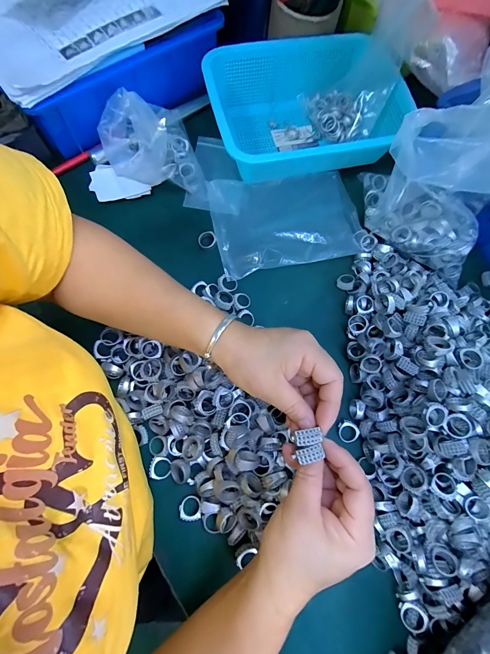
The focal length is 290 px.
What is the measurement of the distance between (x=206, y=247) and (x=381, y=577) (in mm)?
425

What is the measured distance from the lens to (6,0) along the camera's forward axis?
0.366 meters

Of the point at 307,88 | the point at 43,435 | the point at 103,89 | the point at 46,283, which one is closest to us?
the point at 43,435

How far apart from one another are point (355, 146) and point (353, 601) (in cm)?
52.6

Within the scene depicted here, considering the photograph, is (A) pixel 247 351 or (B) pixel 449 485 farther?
(B) pixel 449 485

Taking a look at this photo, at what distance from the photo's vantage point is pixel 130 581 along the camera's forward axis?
199mm

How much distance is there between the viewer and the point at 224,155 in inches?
16.99

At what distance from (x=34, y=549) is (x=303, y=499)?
0.167 metres

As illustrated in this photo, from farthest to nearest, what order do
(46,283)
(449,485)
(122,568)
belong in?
(449,485), (46,283), (122,568)

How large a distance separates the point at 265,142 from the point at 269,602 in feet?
1.742

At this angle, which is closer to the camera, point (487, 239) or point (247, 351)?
point (247, 351)

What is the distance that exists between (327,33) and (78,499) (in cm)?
62.4

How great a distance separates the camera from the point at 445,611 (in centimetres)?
28.3

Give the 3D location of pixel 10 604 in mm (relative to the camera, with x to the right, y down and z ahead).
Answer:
(-113, 133, 140)

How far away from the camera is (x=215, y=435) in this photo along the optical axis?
0.307m

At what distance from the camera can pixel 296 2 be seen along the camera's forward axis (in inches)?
15.97

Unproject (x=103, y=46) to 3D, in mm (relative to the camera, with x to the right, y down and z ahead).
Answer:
(-167, -332, 347)

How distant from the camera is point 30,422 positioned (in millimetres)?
166

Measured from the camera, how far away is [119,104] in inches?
14.51

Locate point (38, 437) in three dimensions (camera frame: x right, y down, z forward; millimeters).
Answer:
(-120, 64, 169)

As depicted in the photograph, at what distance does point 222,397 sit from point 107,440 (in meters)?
0.126

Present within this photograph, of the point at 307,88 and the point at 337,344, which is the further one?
the point at 307,88

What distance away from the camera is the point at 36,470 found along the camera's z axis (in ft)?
0.563
